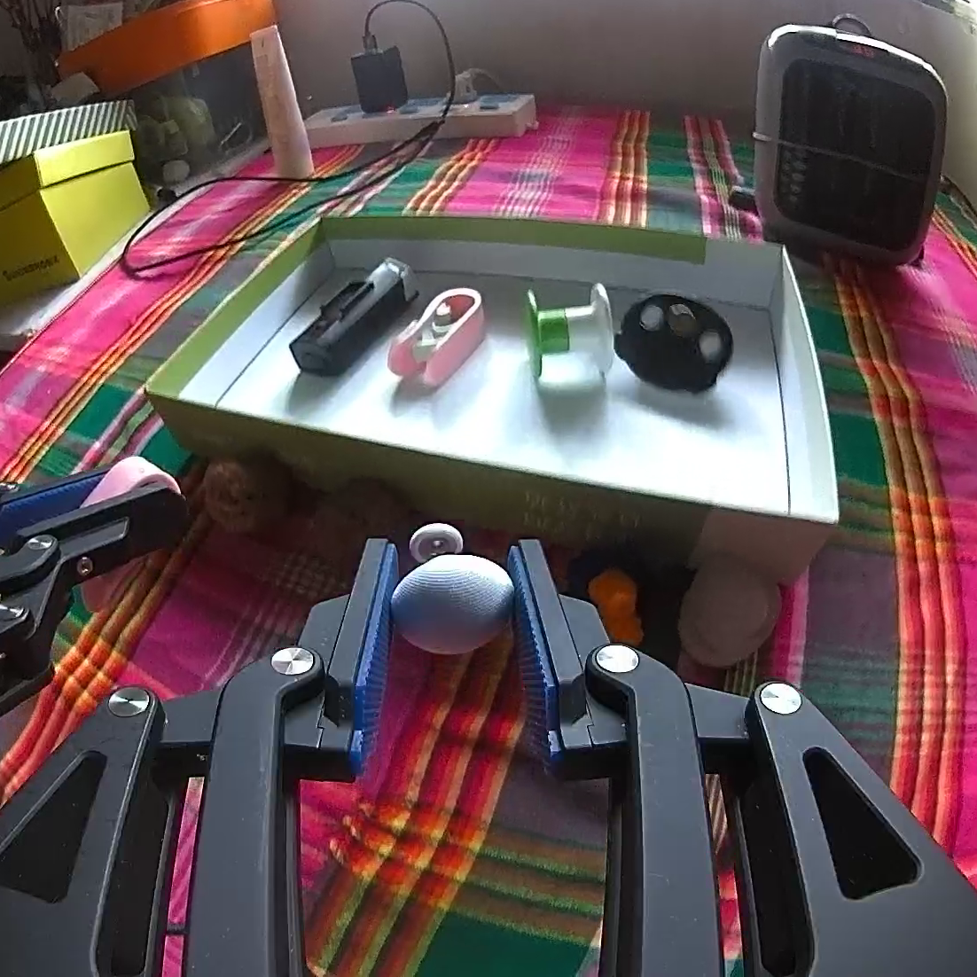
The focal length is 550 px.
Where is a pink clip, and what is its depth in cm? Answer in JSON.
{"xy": [433, 347], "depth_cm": 21.9}
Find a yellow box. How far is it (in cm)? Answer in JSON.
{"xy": [39, 242], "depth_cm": 37.2}
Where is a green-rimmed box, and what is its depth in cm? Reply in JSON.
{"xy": [728, 470], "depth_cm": 17.0}
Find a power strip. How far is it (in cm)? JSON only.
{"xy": [502, 114], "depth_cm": 42.9}
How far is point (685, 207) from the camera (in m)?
0.304
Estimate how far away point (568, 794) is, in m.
0.112
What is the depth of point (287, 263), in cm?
26.2
